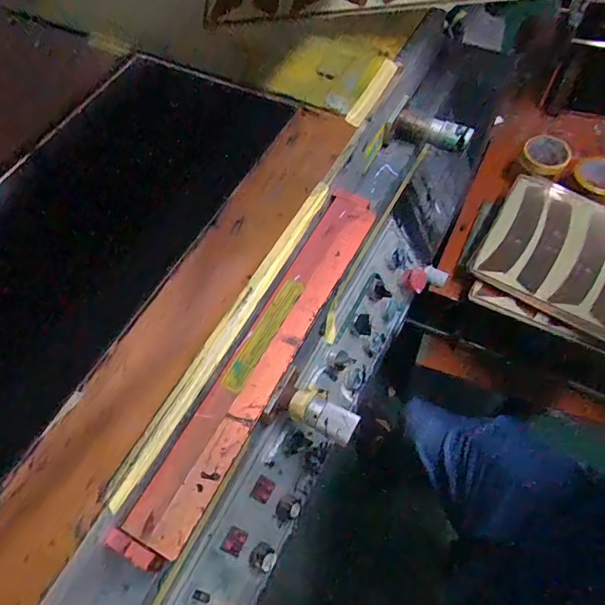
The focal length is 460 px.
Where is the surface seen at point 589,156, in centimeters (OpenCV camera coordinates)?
(57.0, -29.0, 92.0)

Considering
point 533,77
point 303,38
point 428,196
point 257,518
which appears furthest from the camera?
point 533,77

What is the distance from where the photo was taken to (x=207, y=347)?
41.8 cm

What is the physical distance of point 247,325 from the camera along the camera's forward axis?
435 millimetres

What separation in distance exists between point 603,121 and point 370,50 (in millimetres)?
691

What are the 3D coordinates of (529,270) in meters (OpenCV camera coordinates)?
(0.385, -0.055, 0.787)

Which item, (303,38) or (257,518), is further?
(303,38)

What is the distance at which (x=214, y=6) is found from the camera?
640 millimetres

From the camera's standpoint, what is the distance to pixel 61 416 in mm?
392

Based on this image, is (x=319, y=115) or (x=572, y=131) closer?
(x=319, y=115)

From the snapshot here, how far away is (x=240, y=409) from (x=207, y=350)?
0.197 feet

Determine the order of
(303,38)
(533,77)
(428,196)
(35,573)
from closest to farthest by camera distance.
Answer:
(35,573) < (303,38) < (428,196) < (533,77)

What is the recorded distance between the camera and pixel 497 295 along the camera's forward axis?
79.1 cm

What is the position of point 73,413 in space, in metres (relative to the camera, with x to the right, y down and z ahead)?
(-0.193, 0.094, 0.392)

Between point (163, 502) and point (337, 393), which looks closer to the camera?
point (163, 502)

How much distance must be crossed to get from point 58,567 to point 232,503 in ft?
0.647

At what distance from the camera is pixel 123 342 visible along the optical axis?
42.4cm

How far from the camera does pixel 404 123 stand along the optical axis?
0.594 m

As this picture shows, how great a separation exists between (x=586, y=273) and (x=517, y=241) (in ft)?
0.394

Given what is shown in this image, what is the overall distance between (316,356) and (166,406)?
229 mm

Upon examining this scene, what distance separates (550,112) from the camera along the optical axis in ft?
3.271

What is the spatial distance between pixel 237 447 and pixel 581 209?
784 mm

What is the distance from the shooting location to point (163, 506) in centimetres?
36.6
